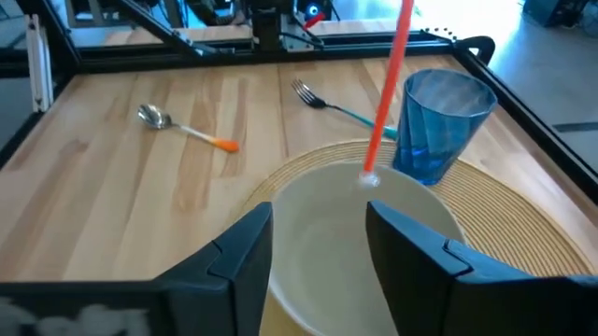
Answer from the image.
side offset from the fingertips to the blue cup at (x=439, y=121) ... Right by 0.126 m.
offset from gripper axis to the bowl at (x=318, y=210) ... Right by 0.011 m, down by 0.099 m.
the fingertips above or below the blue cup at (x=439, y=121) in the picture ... Below.
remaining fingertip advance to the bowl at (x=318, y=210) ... 0.186 m.
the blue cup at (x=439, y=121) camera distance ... 0.292 m.
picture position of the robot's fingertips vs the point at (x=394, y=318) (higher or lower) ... Higher.
